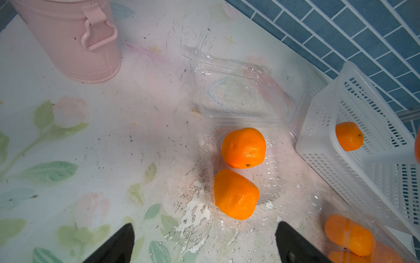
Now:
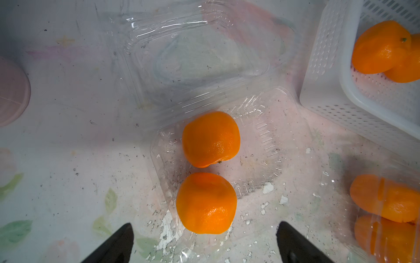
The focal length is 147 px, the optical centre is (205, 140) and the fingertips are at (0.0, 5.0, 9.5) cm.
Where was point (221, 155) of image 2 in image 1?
[253, 160]
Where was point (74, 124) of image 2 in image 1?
[142, 104]
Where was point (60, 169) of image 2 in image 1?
[118, 132]
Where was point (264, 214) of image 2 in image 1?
[264, 226]
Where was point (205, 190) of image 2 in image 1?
[242, 179]
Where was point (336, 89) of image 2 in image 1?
[324, 142]
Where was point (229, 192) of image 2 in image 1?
[255, 187]
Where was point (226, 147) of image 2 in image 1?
[257, 154]
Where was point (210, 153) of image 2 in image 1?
[246, 155]
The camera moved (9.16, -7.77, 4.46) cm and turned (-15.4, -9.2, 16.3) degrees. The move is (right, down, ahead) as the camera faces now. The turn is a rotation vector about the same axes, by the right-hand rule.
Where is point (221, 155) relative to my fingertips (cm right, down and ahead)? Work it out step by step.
Same point in image 1: (253, 160)
Lens distortion: small
Without the rotation = (253, 160) rotated by (15.4, 9.2, -16.3) degrees = (280, 102)
Disparity in x = 280 − 221 = 59 px
Pixels from centre = 280 − 205 = 75 px
Depth = (focal length × move right − pixels from centre × move ahead) / disparity = (147 × 9.16 − 75 × 4.46) / 59 = (1346.52 − 334.5) / 59 = 1012.02 / 59 = 17.2 cm
Right of the camera = (x − centre x) × depth / focal length = (221 − 205) × 17.2 / 147 = 1.9 cm
Down from the camera = (y − centre y) × depth / focal length = (155 − 140) × 17.2 / 147 = 1.8 cm
From the fingertips = (right, down, depth) − fingertips = (1.9, 1.8, 17.2) − (0.0, 5.0, 9.5) = (1.9, -3.2, 7.7) cm
Between the fingers? no
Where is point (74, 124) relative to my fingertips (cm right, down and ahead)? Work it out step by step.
Same point in image 1: (142, 104)
Lens distortion: small
Without the rotation = (142, 104) rotated by (15.4, 9.2, -16.3) degrees = (151, 80)
Disparity in x = 151 − 74 = 77 px
Pixels from centre = 151 − 205 = -54 px
Depth = (focal length × move right − pixels from centre × move ahead) / disparity = (147 × 9.16 − (-54) × 4.46) / 77 = (1346.52 − (-240.84)) / 77 = 1587.36 / 77 = 20.6 cm
Right of the camera ≈ -18.2 cm
Down from the camera ≈ -2.1 cm
From the fingertips = (right, down, depth) − fingertips = (-18.2, -2.1, 20.6) − (0.0, 5.0, 9.5) = (-18.2, -7.1, 11.1) cm
Between the fingers? no
